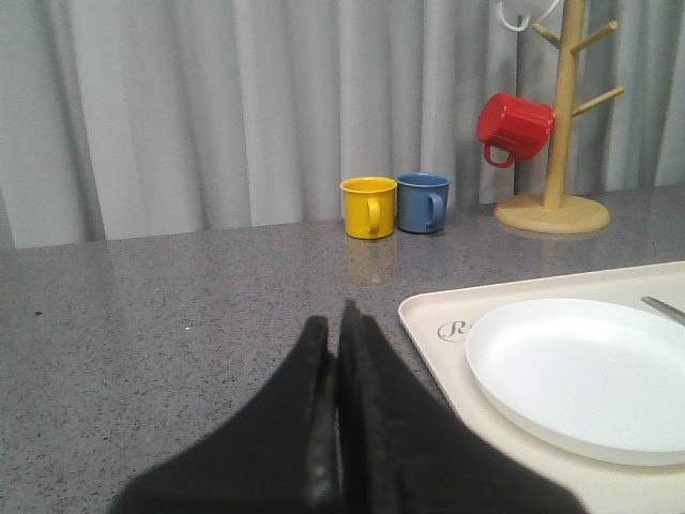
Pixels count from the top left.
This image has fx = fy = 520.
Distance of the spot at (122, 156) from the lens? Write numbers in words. seventy centimetres
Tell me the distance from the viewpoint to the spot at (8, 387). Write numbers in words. forty-two centimetres
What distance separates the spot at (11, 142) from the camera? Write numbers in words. sixty-seven centimetres
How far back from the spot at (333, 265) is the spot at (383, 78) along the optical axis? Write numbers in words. twelve centimetres
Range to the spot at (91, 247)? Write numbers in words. seventy-one centimetres
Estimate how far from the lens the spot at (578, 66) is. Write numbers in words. sixty-seven centimetres
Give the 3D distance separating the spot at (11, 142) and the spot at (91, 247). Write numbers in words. sixteen centimetres
